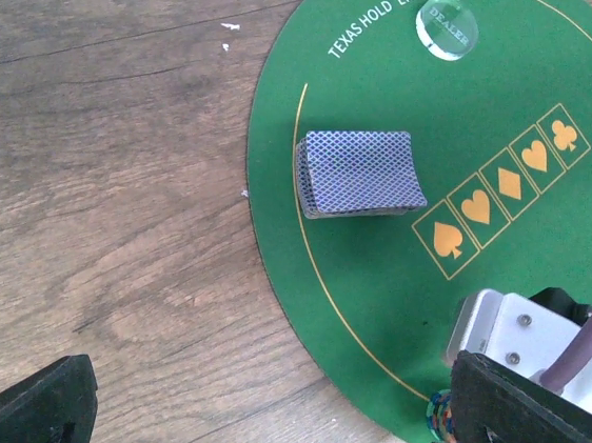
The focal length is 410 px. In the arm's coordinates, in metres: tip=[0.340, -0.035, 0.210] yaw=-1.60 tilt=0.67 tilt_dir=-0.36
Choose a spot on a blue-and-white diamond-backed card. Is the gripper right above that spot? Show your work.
Blue-and-white diamond-backed card: at (352, 173)
Spot straight below the gripper: (202, 333)
Error right in the image ≈ 0.104 m
Error up in the image ≈ 0.113 m
Image right, in the arm's axes = (cos(yaw), sin(yaw)) = (cos(-1.60), sin(-1.60)) = (-0.029, -1.000)
Image up, in the arm's axes = (-sin(yaw), cos(yaw)) = (1.000, -0.029)
Move = error right × image right + error up × image up = 0.104 × (-0.029, -1.000) + 0.113 × (1.000, -0.029) = (0.110, -0.107) m
Goal = tip + move = (0.340, -0.035) + (0.110, -0.107) = (0.450, -0.142) m
Distance to move = √(0.110² + (-0.107)²) = 0.153 m
Lined up (within 0.02 m)? 0.153 ≥ 0.02, so no
